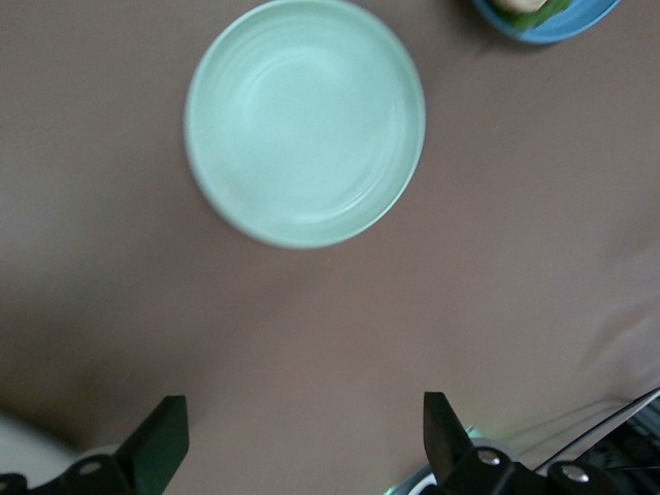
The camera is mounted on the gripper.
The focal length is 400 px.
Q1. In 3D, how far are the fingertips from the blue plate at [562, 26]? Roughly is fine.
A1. 39 cm

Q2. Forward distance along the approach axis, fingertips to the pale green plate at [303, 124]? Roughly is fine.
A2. 19 cm

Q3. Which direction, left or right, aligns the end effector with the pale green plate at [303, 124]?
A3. left

